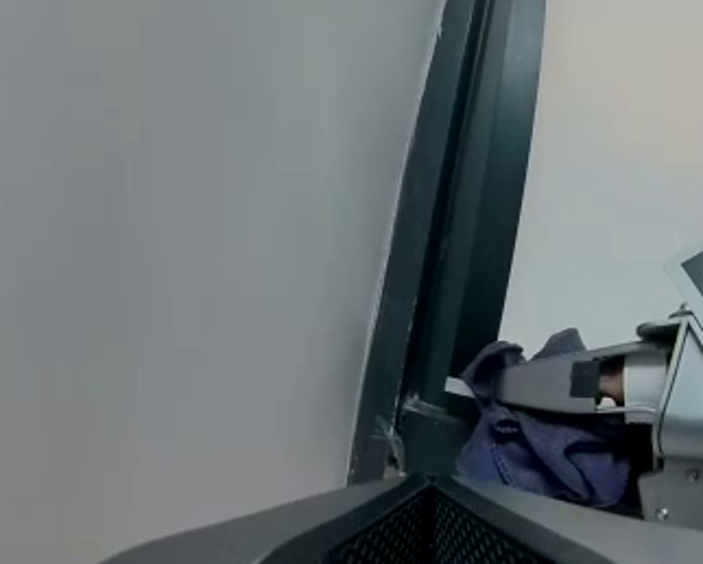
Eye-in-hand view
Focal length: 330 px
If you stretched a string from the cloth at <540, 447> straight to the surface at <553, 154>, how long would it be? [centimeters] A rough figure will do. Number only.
29
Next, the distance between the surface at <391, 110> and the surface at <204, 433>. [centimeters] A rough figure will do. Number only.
25
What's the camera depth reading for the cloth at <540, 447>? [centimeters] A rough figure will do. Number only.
15
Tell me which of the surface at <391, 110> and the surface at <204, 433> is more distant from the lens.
surface at <391, 110>
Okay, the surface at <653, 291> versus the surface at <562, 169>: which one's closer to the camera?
surface at <653, 291>
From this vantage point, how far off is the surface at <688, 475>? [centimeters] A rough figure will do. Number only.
9
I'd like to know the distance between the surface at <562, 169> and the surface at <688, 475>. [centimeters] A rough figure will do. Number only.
30
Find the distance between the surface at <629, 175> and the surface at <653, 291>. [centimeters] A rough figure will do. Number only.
12
